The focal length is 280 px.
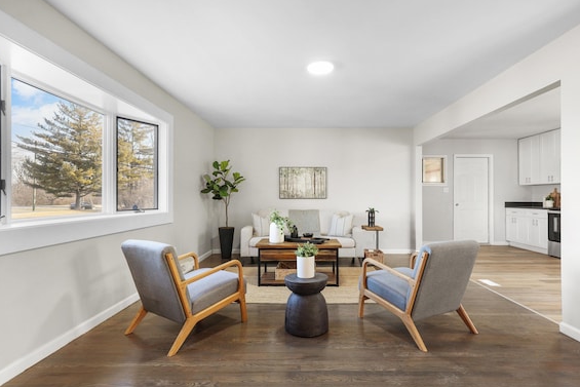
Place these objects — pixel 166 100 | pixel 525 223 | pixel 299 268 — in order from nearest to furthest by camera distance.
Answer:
pixel 299 268, pixel 166 100, pixel 525 223

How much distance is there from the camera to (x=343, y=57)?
109 inches

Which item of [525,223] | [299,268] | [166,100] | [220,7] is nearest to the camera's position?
[220,7]

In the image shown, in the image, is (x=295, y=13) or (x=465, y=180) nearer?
(x=295, y=13)

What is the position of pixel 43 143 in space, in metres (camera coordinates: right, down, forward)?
(-2.02, -0.41, 2.42)

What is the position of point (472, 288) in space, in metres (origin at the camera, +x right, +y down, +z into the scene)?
(2.26, 1.18, 3.37)

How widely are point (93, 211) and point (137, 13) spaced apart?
1904 mm

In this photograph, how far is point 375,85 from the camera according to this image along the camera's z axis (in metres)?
3.44

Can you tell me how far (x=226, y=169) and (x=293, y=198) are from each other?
1396 mm

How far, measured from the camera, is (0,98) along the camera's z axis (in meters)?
2.00

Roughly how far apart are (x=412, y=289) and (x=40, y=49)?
3175mm

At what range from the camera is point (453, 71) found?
299 cm

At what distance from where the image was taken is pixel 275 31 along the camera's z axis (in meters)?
2.34

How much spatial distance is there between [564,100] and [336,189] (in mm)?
3666

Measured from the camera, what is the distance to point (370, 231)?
508 centimetres

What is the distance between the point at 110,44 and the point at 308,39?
1.79m

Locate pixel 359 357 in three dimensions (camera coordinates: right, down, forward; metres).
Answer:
(0.50, 1.18, 1.97)

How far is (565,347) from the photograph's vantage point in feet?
6.71

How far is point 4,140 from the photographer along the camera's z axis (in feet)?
6.57

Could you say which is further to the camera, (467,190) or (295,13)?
(467,190)

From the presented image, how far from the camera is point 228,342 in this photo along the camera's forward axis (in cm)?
224

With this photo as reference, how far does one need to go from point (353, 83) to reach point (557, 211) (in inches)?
179
